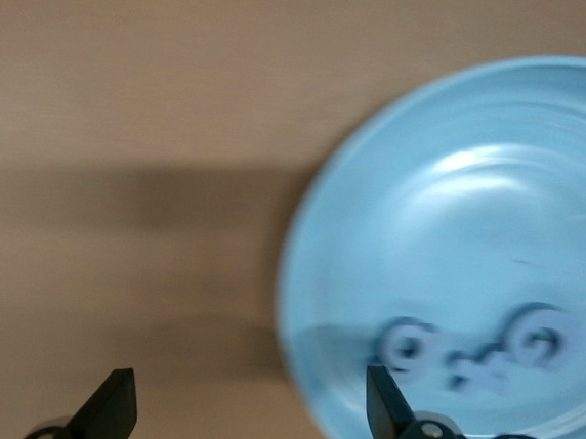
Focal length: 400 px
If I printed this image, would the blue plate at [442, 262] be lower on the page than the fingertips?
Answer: No.
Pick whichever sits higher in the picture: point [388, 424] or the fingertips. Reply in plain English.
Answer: In the picture, the fingertips appear higher than point [388, 424].
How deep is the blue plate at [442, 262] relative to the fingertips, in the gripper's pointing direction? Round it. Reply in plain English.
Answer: The approach depth from the fingertips to the blue plate is about 1 in.
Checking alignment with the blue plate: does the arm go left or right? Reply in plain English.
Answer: Relative to the end effector, the blue plate falls on the right.
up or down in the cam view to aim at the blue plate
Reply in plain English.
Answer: In image space, the end effector points at the blue plate after moving up.
